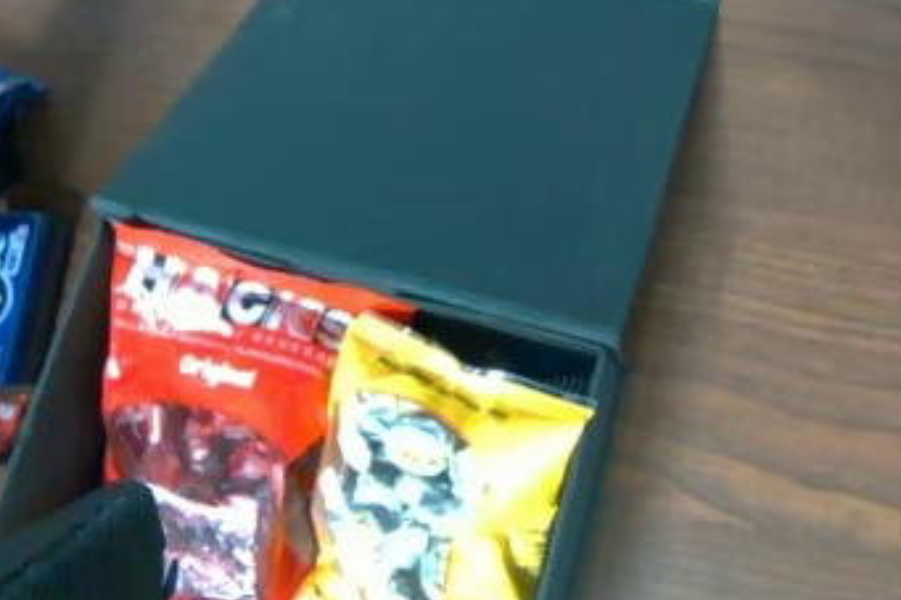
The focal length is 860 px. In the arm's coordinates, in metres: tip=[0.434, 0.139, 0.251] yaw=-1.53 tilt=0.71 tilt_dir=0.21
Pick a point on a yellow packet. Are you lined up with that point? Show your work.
Yellow packet: pixel (450, 442)
Where the gripper would land if lowered straight down: (648, 489)
Offset right in the image ≈ -0.060 m
Offset up in the image ≈ 0.015 m
Image right, in the arm's axes = (cos(yaw), sin(yaw)) = (cos(-1.53), sin(-1.53)) = (0.041, -0.999)
Image up, in the arm's axes = (-sin(yaw), cos(yaw)) = (0.999, 0.041)
Move = offset right × image right + offset up × image up = -0.060 × (0.041, -0.999) + 0.015 × (0.999, 0.041) = (0.013, 0.061) m
Goal = tip + move = (0.434, 0.139) + (0.013, 0.061) = (0.447, 0.200) m
Length of the move = √(0.013² + 0.061²) = 0.062 m
Lined up (within 0.02 m)? 0.062 ≥ 0.02, so no
